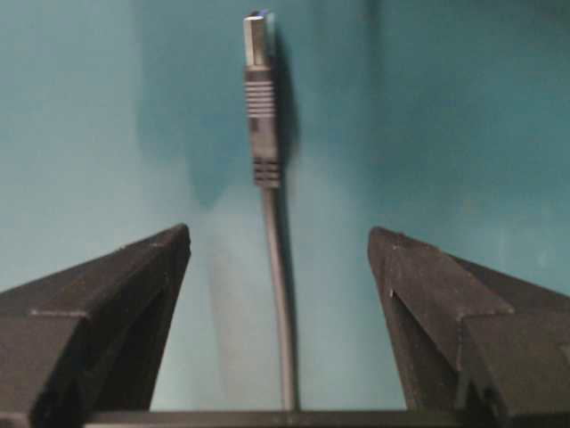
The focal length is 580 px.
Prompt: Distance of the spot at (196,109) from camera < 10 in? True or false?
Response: true

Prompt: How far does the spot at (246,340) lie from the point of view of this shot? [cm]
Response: approx. 19.6 cm

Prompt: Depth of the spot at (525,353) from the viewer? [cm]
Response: approx. 7.6 cm

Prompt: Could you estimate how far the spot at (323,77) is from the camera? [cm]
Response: approx. 16.1 cm

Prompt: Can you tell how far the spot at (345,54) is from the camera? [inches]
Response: approx. 6.2 in

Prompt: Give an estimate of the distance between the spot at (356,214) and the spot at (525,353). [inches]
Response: approx. 4.0 in

